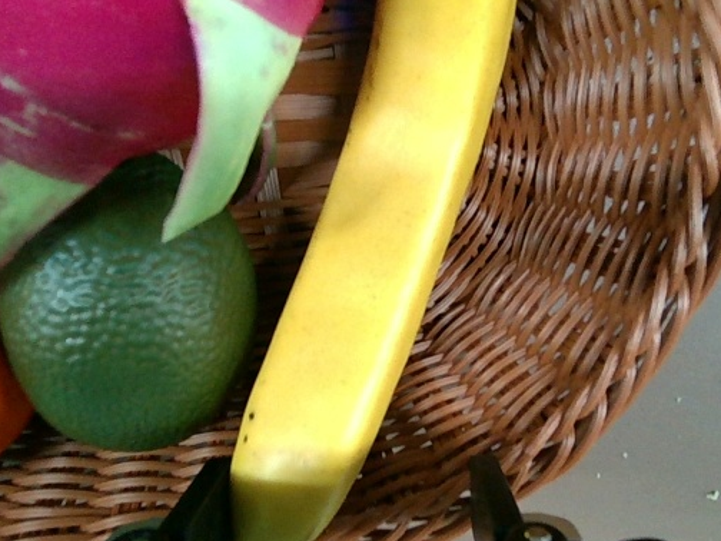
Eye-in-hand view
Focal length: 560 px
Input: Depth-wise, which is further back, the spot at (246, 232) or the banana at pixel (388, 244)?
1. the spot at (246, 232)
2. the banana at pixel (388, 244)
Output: 1
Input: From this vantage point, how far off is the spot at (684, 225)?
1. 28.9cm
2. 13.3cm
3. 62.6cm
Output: 2
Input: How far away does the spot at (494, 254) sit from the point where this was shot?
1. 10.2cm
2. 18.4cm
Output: 2
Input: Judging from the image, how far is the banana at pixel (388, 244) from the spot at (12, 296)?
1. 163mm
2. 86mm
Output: 2
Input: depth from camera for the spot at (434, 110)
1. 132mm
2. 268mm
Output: 1
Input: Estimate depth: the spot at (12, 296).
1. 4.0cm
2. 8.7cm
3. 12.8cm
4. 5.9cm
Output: 3
